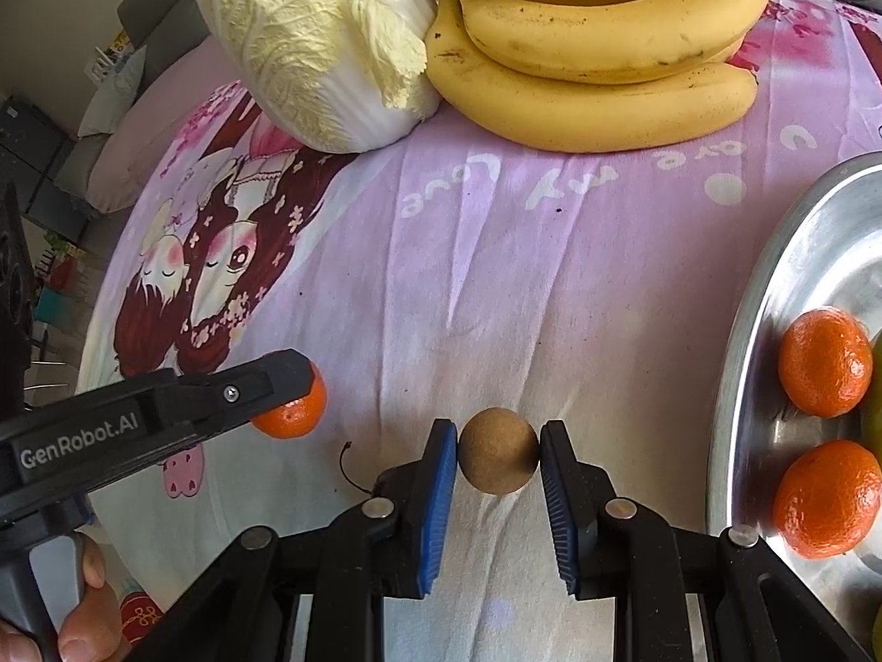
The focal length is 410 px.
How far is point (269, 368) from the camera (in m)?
0.131
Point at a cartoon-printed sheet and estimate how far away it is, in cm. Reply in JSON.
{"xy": [486, 268], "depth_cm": 18.0}
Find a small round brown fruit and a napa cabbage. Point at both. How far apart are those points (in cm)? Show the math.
Small round brown fruit: pixel (500, 460), depth ≈ 11.4 cm
Napa cabbage: pixel (313, 14), depth ≈ 12.0 cm
Difference in the image plane ≈ 18.4 cm
Depth difference = 12.0 - 11.4 = 0.6 cm
Straight-line distance = sqrt(difference in the image plane^2 + depth difference^2) = sqrt(18.4^2 + 0.6^2) = 18.4 cm
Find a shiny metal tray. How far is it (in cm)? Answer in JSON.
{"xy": [838, 226], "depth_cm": 11.3}
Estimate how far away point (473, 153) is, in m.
0.201
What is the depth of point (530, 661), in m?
0.118
